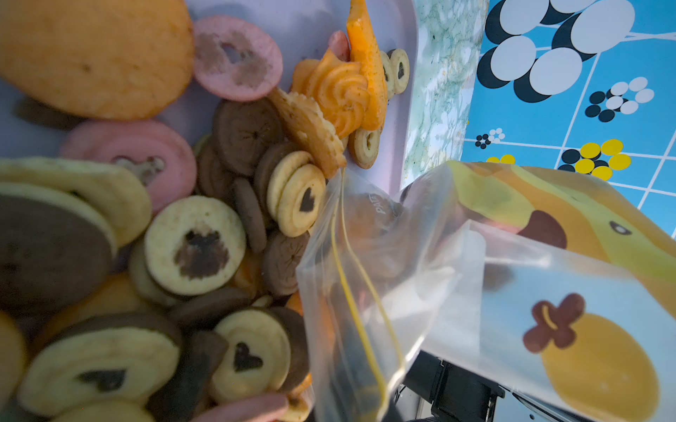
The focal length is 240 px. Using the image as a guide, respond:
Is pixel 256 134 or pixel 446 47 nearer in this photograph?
pixel 256 134

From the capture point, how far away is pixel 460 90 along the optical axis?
1.268ft

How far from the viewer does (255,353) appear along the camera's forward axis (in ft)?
0.297

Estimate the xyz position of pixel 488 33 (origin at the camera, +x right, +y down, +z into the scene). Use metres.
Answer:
(0.323, -0.357, 0.474)

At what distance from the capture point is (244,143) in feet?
0.300

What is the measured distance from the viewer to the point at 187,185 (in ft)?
0.271

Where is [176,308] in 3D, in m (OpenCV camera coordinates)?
(-0.052, 0.029, 0.081)

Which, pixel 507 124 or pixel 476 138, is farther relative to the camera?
pixel 476 138

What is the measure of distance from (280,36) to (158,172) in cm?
7.7

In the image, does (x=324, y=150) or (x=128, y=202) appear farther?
(x=324, y=150)

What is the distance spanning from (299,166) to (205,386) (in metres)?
0.079

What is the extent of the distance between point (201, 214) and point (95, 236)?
1.03 inches

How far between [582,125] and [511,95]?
0.446ft

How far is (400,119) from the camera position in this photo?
0.706ft

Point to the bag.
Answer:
(402, 273)

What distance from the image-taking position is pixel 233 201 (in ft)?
0.311

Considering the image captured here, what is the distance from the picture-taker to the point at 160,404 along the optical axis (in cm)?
7.8

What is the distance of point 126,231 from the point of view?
68mm
